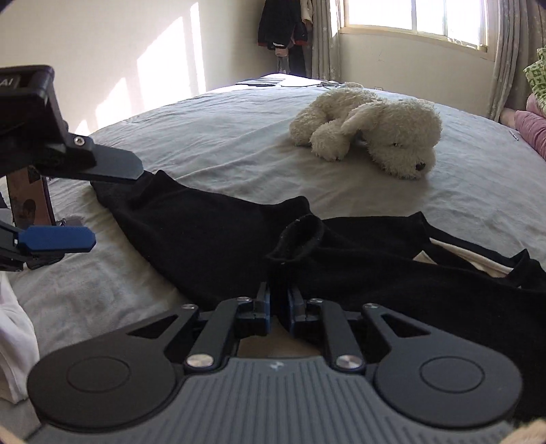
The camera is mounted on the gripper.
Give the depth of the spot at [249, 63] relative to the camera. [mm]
Looks like 1941 mm.
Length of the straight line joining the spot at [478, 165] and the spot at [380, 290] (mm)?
Best guess: 423 mm.
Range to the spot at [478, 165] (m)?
The depth is 0.377 m.
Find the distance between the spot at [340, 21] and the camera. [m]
The camera is 1.698 m from the spot at [340, 21].
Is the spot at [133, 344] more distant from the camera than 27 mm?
Yep
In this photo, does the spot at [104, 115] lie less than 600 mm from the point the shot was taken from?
Nope
